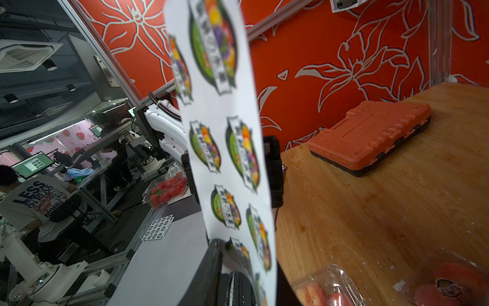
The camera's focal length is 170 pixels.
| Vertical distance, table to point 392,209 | 0.0 cm |
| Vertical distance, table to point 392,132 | 5.4 cm |
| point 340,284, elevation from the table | 5.9 cm |
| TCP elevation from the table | 29.7 cm |
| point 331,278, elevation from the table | 6.2 cm |
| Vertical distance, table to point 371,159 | 3.3 cm |
